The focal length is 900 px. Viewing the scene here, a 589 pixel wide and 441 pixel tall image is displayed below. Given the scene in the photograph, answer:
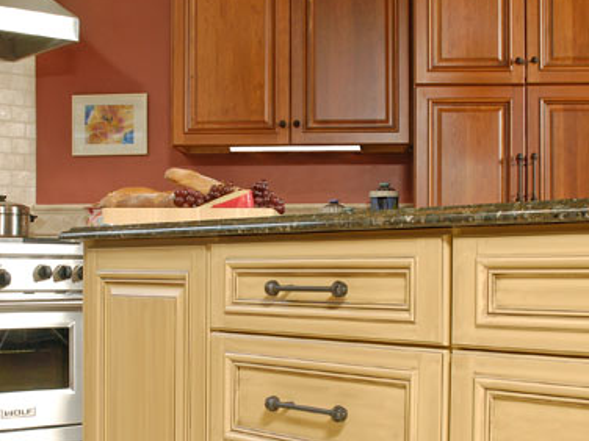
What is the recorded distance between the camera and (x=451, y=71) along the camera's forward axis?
13.0 feet

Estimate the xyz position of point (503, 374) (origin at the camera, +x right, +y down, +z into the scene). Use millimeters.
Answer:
(294, 218, 1279)

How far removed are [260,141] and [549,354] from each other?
10.1 feet

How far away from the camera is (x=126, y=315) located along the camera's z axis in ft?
6.25

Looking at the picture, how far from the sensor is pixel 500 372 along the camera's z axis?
1283 mm

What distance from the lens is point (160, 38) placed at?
4.81 metres

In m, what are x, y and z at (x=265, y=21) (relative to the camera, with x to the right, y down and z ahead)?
(-0.14, -0.91, 4.24)

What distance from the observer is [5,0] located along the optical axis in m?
3.89

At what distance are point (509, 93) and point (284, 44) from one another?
103cm

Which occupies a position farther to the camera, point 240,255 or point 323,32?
point 323,32

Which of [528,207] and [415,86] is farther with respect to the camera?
[415,86]

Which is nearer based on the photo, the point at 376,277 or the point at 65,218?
the point at 376,277

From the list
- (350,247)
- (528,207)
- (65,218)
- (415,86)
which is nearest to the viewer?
(528,207)

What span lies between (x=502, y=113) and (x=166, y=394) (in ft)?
8.41

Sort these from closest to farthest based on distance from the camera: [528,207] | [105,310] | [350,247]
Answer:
[528,207], [350,247], [105,310]

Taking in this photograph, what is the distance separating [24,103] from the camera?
184 inches

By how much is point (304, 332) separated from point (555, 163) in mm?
2657

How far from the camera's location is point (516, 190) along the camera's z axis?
3.91 m

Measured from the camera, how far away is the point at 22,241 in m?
3.73

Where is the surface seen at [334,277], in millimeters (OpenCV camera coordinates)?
(66, 96, 1511)

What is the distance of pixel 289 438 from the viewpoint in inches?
61.1

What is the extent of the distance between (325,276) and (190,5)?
301 cm

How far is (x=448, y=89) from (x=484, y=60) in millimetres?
191
